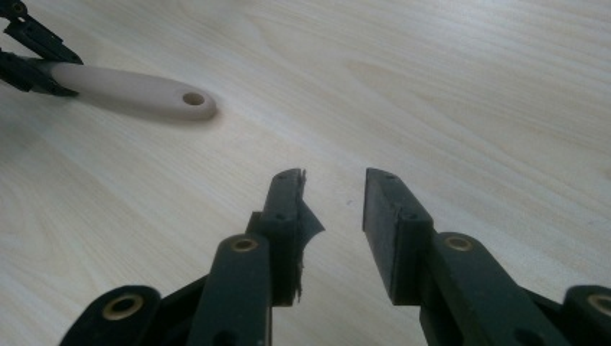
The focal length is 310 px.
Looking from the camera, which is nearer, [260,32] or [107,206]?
[107,206]

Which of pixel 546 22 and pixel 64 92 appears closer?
pixel 546 22

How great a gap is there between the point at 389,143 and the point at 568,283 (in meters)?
0.104

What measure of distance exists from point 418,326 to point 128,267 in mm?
156

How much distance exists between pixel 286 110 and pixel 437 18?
0.115 m

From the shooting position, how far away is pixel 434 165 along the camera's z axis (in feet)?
0.552

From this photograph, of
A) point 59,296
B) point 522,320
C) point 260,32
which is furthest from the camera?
point 260,32

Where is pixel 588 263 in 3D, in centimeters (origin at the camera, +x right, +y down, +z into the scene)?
(12.9, 4.1, 14.1)

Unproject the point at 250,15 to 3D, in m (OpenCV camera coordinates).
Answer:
(-0.040, -0.116, 0.229)

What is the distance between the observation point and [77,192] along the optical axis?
7.83 inches

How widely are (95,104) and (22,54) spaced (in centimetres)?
9.5

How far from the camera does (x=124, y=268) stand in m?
0.176

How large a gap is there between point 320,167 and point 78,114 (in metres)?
0.180

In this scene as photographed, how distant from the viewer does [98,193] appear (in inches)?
7.71

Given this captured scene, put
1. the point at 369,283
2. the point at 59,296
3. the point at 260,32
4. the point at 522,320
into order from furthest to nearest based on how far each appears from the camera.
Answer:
the point at 260,32 > the point at 59,296 > the point at 369,283 > the point at 522,320

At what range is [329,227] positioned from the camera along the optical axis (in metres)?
0.166

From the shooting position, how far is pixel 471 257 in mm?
65

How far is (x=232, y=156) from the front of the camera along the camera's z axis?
190 millimetres

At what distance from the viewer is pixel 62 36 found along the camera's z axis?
0.254 meters

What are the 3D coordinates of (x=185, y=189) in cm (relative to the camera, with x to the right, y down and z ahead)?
(-7.2, 1.0, 18.7)

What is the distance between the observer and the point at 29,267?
0.609ft

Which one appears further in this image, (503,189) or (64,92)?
(64,92)

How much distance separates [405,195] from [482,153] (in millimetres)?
107
